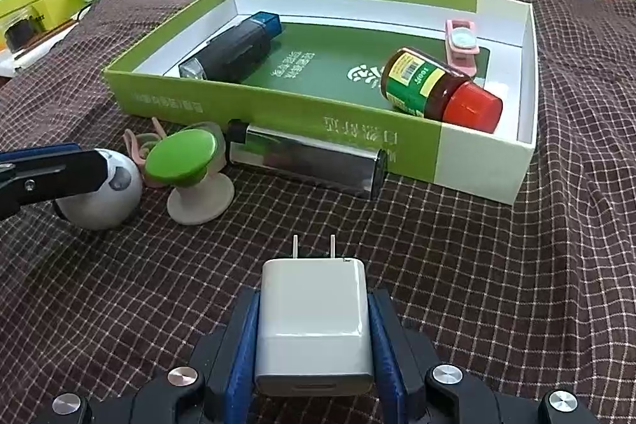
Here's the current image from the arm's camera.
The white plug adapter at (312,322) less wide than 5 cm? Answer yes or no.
yes
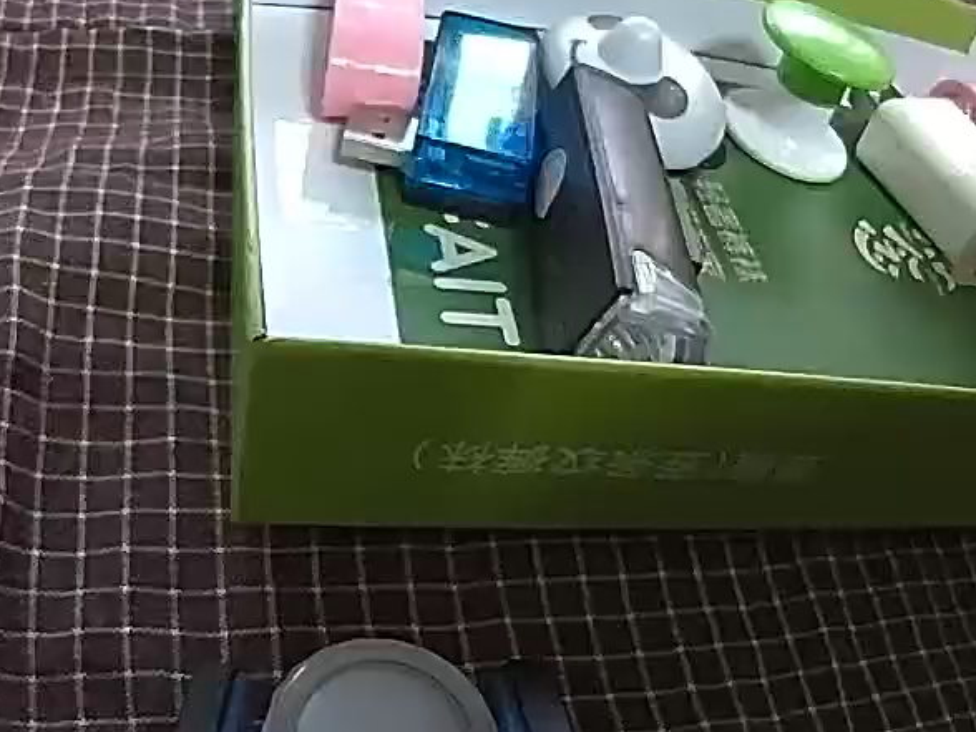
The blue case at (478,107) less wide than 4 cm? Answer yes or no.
yes
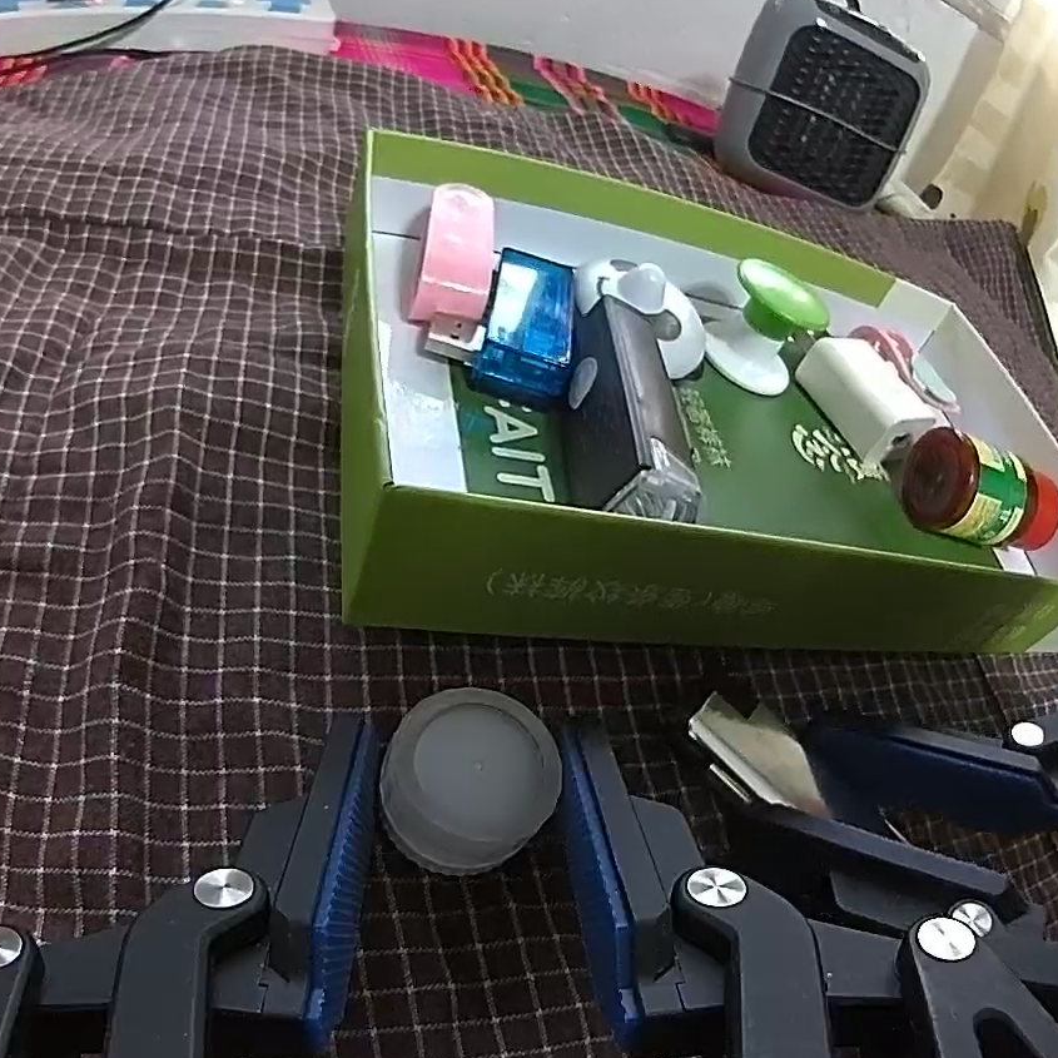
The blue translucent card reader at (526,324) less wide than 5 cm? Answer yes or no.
yes
